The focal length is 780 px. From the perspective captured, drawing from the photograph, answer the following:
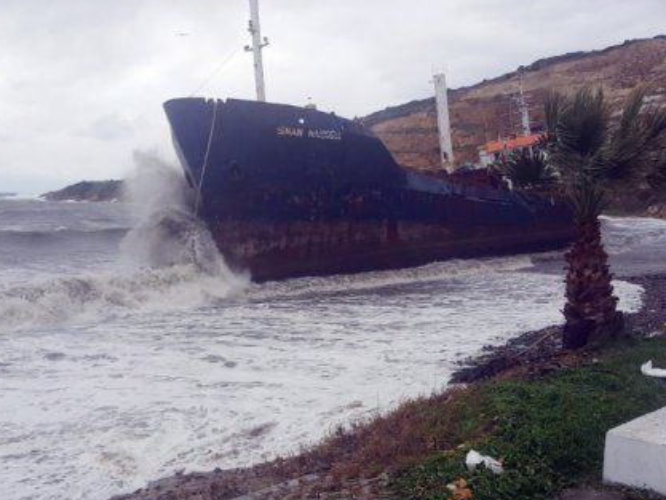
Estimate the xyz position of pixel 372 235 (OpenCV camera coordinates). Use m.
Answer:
(1.04, -0.37, 20.38)

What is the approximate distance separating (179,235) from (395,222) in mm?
5766

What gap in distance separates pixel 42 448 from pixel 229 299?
9.97 meters

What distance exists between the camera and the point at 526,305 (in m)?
14.8

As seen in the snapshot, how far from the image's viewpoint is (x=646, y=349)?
26.9 ft

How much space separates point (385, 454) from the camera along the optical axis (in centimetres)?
582

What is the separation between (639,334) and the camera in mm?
9157

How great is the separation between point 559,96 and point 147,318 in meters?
9.10

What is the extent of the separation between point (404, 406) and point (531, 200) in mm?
19642

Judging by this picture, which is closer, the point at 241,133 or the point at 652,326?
the point at 652,326

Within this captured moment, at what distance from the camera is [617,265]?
22.9m

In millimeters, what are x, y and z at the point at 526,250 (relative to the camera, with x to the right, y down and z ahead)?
(6365, 1, 25782)

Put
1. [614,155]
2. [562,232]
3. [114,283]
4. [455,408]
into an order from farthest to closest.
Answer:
[562,232] → [114,283] → [614,155] → [455,408]

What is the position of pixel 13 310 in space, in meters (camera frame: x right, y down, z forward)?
(-5.70, 1.08, 14.02)

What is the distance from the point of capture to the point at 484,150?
99.7ft

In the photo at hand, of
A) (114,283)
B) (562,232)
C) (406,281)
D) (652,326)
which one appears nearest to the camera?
(652,326)

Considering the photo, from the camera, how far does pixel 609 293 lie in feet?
29.1

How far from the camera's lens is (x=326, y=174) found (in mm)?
19371

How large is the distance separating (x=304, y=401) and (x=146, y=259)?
11.7 metres

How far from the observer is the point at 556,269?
22.1 m

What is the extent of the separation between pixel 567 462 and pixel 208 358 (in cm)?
647

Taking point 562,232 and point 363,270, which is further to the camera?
point 562,232

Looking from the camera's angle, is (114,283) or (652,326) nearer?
(652,326)
